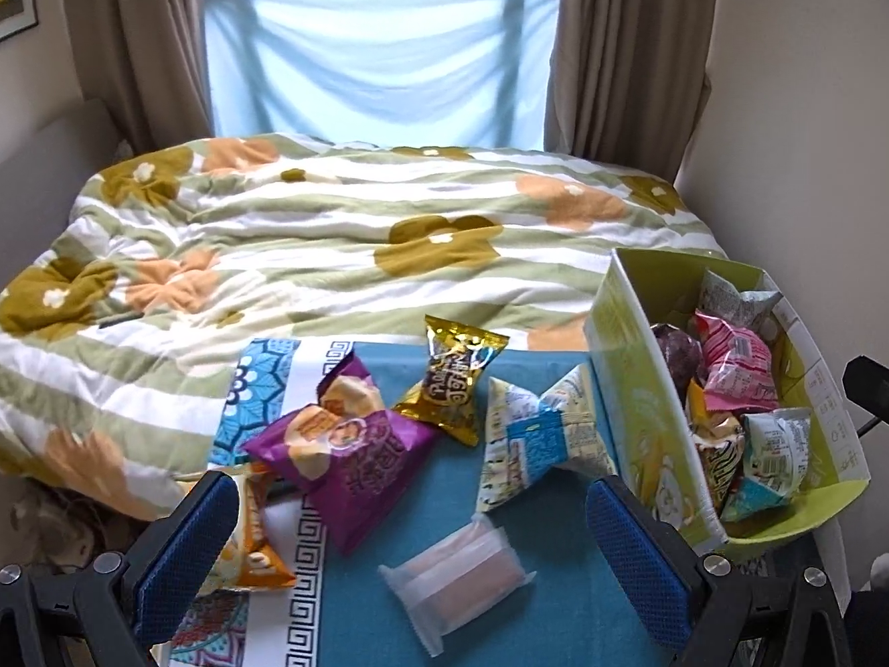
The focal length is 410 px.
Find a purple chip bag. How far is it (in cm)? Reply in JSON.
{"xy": [349, 452], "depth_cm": 29.8}
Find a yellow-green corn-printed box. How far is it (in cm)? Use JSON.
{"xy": [647, 286], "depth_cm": 38.7}
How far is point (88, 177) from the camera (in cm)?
91.7
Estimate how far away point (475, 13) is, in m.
0.995
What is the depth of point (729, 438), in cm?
27.9
